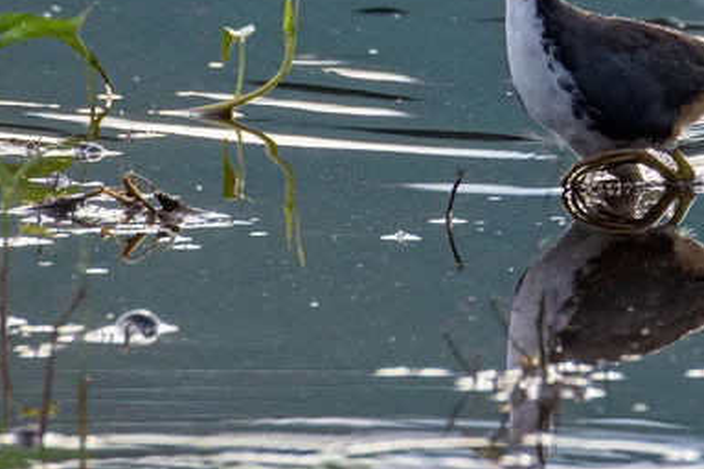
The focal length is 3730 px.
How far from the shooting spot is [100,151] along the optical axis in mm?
12757

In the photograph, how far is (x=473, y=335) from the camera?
880 centimetres

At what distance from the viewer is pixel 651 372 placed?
27.1 ft

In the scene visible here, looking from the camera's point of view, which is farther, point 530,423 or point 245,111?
point 245,111

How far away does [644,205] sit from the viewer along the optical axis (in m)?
11.9

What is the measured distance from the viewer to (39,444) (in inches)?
283

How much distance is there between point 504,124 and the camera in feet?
46.3

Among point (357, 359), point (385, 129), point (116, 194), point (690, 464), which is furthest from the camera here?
point (385, 129)

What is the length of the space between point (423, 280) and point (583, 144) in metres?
2.84

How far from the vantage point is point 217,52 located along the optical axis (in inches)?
633

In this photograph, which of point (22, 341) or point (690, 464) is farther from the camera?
point (22, 341)

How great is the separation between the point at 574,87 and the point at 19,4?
224 inches

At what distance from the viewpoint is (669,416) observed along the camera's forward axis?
766 centimetres

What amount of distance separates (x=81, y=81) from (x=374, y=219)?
13.0 feet

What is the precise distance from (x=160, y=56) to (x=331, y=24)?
1.46 m

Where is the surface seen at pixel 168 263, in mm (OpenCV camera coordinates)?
(-492, 79, 10003)

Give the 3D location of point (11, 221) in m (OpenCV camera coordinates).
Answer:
(-0.98, -0.04, 10.78)

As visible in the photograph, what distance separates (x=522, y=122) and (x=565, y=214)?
2726mm

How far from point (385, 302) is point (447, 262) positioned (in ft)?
2.66

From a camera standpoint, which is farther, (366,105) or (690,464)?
(366,105)

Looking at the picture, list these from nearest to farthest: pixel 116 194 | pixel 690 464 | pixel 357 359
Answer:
1. pixel 690 464
2. pixel 357 359
3. pixel 116 194

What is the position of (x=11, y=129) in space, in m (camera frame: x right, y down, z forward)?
(-1.21, -0.37, 13.29)

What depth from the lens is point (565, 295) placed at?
31.1 feet
